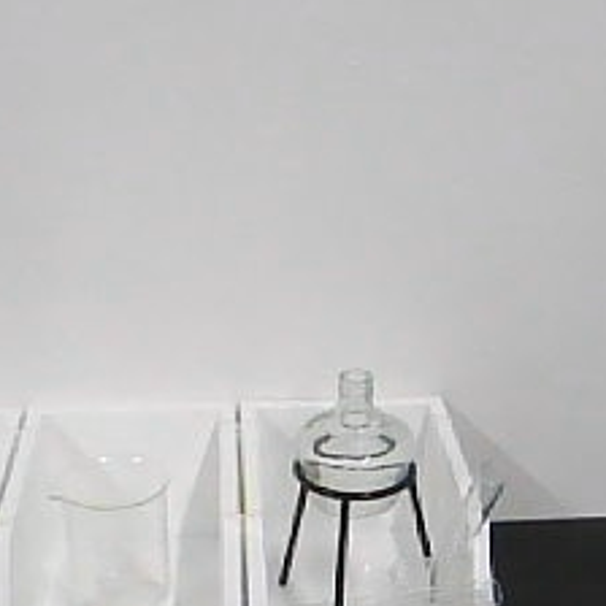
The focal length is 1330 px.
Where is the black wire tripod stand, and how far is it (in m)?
(344, 499), 0.867 m
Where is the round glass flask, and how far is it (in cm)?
(353, 461), 87.5 cm
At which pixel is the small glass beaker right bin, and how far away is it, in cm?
(461, 580), 84.0 cm
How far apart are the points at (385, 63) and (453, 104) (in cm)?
5.6
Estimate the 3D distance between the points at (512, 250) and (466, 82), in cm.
12.6
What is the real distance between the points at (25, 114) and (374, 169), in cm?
24.3
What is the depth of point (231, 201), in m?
0.943
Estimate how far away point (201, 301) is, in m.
0.968
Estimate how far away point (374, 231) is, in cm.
95.8
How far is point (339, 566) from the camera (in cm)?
99.2
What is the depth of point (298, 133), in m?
0.926
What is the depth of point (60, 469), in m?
0.999
